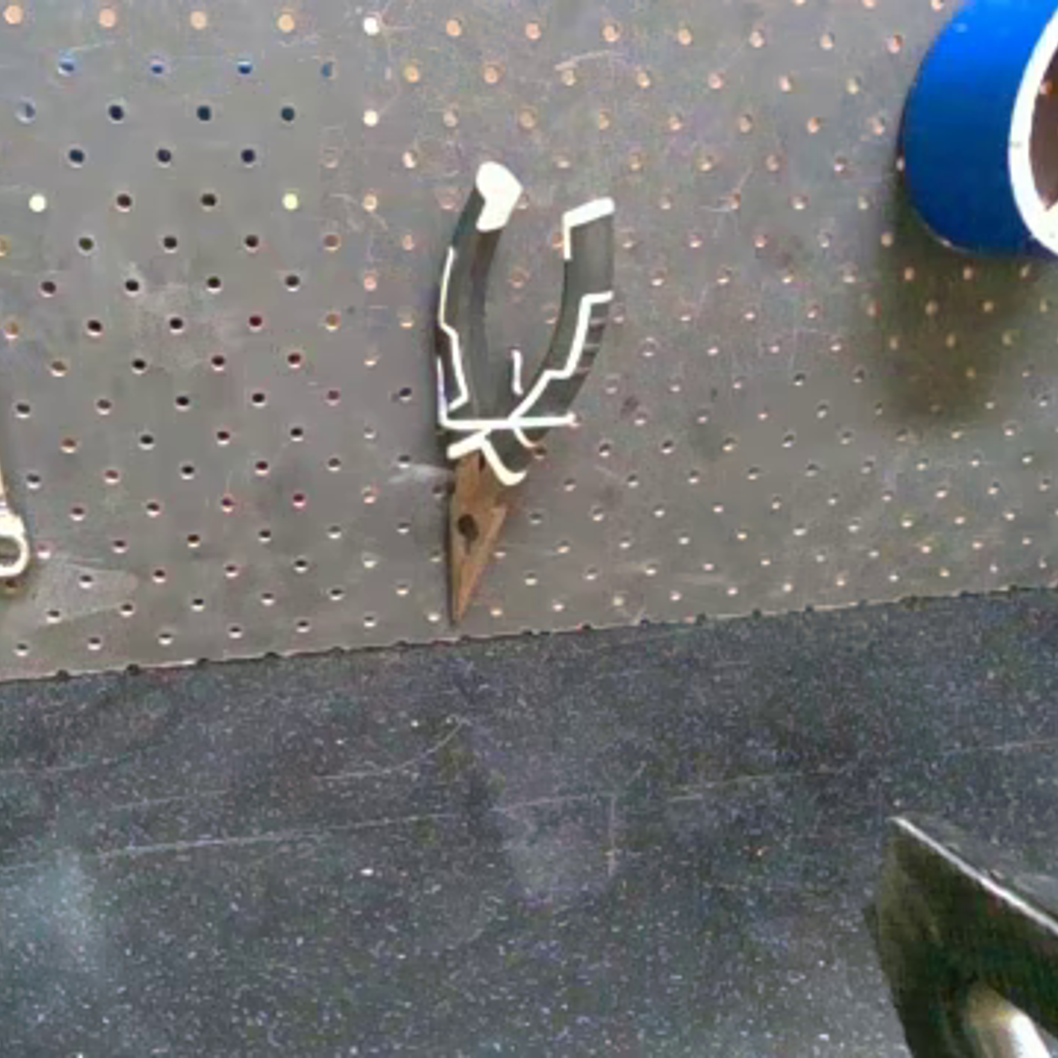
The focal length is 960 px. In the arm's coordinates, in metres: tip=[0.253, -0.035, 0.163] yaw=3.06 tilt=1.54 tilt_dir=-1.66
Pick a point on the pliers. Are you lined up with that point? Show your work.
Pliers: pixel (501, 412)
Going straight down, the gripper lands: below the picture
Error right in the picture ≈ 0.025 m
Error up in the picture ≈ 0.253 m
Picture right, in the arm's axes = (cos(yaw), sin(yaw)) = (cos(3.06), sin(3.06)) = (-0.997, 0.082)
Picture up, in the arm's axes = (-sin(yaw), cos(yaw)) = (-0.082, -0.997)
Move = error right × picture right + error up × picture up = 0.025 × (-0.997, 0.082) + 0.253 × (-0.082, -0.997) = (-0.046, -0.250) m
Target = tip + move = (0.253, -0.035) + (-0.046, -0.250) = (0.207, -0.285) m
Length of the move = √((-0.046)² + (-0.250)²) = 0.254 m
Lined up (within 0.02 m)? 0.254 ≥ 0.02, so no
